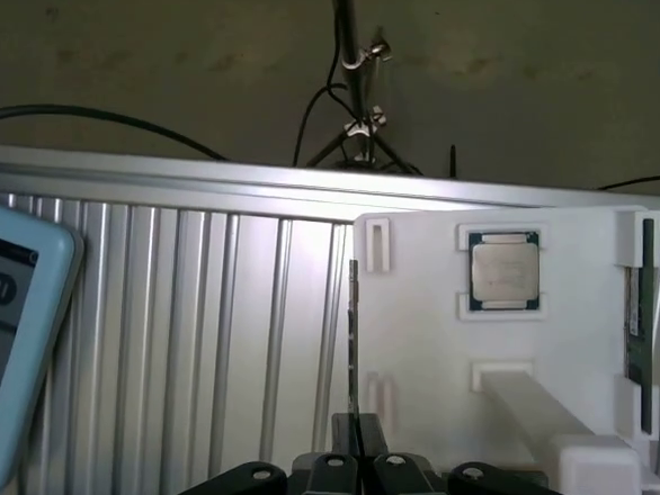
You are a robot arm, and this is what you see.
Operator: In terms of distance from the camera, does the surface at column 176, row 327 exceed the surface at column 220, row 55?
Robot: No.
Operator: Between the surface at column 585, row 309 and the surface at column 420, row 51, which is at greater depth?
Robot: The surface at column 420, row 51.
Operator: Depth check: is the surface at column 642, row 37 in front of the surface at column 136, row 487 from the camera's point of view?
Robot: No.
